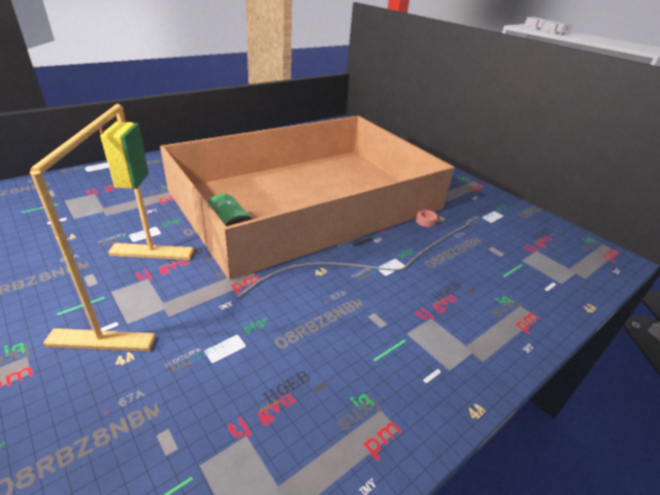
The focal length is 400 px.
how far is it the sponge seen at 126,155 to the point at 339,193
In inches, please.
22.9 inches.
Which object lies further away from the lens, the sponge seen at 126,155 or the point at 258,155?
The point at 258,155.
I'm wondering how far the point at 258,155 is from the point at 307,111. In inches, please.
18.3 inches.
